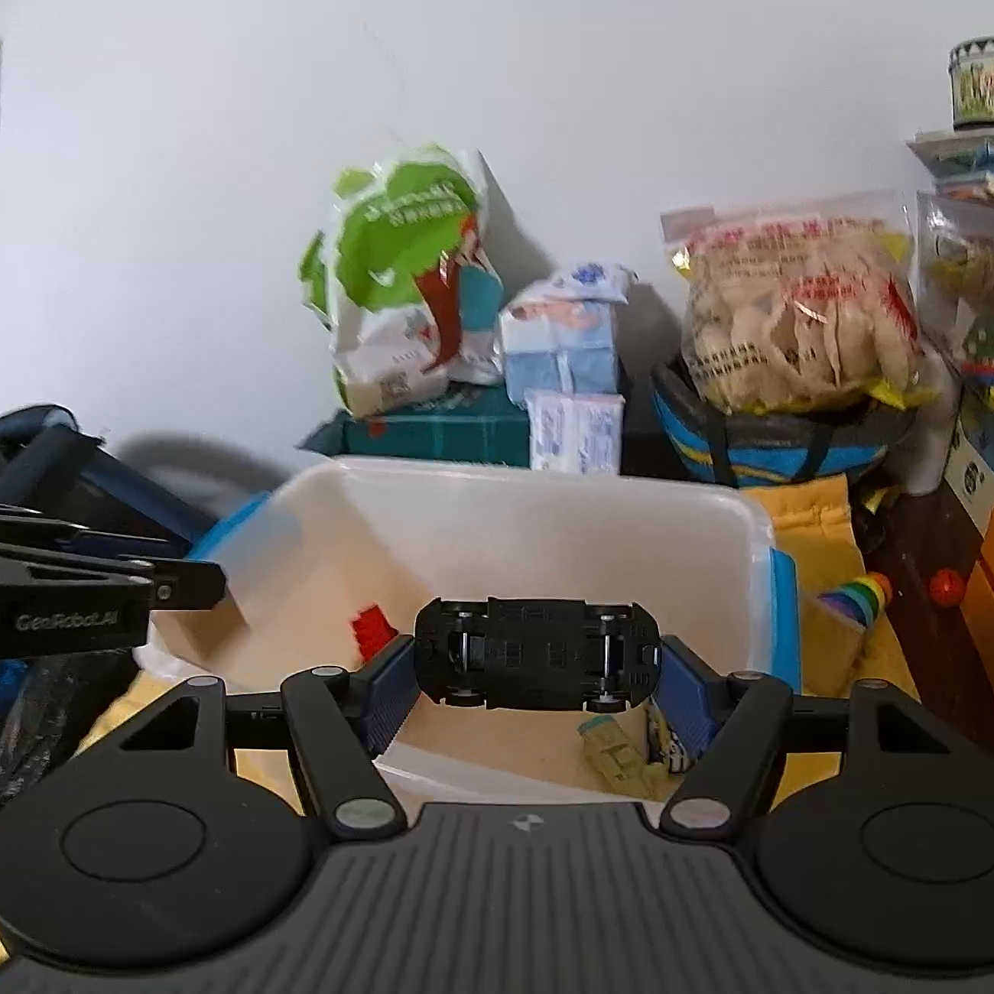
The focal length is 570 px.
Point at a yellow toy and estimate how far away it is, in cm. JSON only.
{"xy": [613, 758], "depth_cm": 28.9}
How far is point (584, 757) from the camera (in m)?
0.307
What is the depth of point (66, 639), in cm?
10.7
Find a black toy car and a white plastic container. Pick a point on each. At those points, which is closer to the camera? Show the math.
Black toy car: at (537, 651), depth ≈ 13.1 cm
White plastic container: at (544, 490), depth ≈ 30.4 cm
Compare the depths: 13.1 < 30.4
Closer to the camera: black toy car
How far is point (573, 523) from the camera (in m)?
0.309
